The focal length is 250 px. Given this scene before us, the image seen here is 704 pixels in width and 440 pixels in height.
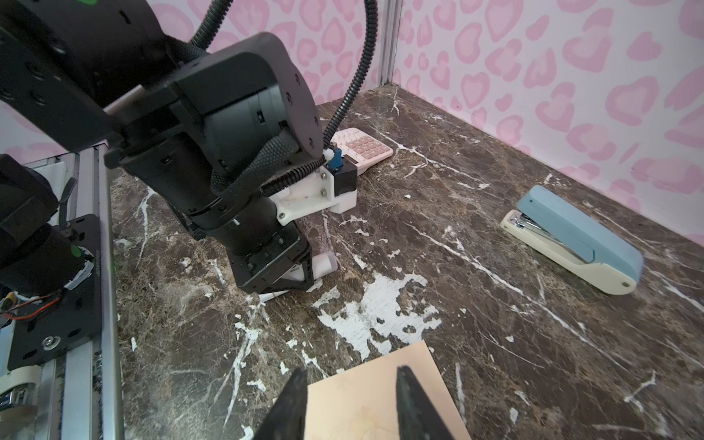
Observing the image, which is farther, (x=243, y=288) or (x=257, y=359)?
(x=257, y=359)

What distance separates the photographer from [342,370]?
0.821ft

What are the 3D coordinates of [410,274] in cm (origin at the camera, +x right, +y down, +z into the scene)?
(7.8, 6.6, 32.2)

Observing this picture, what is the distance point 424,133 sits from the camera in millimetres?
551

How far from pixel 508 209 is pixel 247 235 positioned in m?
0.396

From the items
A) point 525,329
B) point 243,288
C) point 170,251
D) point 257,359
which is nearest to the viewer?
point 243,288

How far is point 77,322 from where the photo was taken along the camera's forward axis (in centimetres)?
26.4

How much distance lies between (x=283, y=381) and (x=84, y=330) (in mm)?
218

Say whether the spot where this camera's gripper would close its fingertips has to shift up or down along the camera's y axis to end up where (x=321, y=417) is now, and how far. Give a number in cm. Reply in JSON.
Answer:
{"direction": "down", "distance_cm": 11.7}

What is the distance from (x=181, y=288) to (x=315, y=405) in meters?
0.208

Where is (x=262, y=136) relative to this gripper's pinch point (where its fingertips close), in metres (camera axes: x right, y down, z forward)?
(-0.046, -0.093, 0.039)

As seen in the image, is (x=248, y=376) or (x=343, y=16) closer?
(x=248, y=376)

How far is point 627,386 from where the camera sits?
0.805 feet

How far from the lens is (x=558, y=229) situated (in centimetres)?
31.7

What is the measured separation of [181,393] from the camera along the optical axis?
0.236 metres

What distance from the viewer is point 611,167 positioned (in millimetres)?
436

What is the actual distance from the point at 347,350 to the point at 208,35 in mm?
273

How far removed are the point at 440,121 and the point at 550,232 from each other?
35.8cm

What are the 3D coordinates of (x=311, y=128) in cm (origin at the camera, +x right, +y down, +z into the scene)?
(-2.4, -5.3, 15.4)

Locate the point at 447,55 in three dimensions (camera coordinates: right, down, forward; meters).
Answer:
(0.240, -0.380, 0.606)

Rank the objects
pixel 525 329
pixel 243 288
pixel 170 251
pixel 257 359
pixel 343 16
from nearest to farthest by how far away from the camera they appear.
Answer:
pixel 243 288, pixel 257 359, pixel 525 329, pixel 170 251, pixel 343 16

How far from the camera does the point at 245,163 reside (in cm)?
14.3

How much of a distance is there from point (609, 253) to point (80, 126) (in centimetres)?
47.3

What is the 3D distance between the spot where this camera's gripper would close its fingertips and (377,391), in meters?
0.178

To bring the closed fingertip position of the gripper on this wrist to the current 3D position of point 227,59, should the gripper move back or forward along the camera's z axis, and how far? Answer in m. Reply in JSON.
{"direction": "forward", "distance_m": 0.022}

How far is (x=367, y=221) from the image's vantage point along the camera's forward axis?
0.379 m
